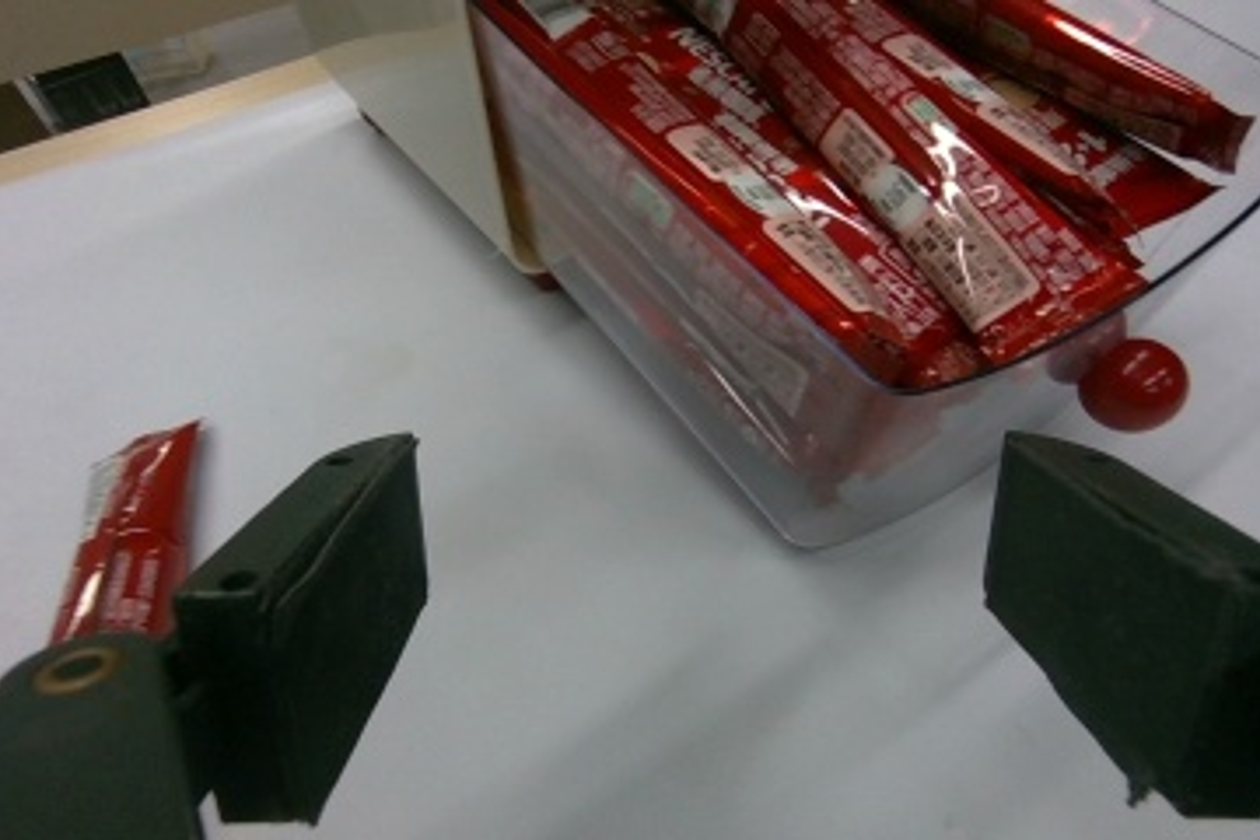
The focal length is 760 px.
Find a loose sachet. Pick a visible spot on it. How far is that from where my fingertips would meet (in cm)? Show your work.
Where the fingertips would meet: pixel (716, 463), depth ~ 11.2 cm
Loose sachet: pixel (124, 530), depth ~ 15.5 cm
Ahead = object depth - fingertip depth = 15.5 - 11.2 = 4.3 cm
Right of the fingertips ~ -11.8 cm
Down from the fingertips ~ 1.6 cm
Straight-line distance = sqrt(ahead**2 + right**2 + down**2) = sqrt(4.3**2 + (-11.8)**2 + 1.6**2) = 12.7 cm
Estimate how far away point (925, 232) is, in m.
0.142
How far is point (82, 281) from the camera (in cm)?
23.4
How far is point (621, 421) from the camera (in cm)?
18.3
